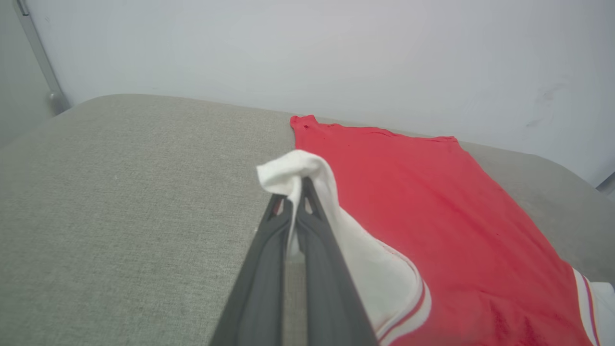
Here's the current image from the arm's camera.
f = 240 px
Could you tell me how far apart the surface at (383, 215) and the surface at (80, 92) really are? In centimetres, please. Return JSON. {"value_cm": 85.6}
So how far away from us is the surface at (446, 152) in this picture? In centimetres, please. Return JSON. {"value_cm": 44.0}
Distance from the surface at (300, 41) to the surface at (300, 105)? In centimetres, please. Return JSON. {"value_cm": 16.4}
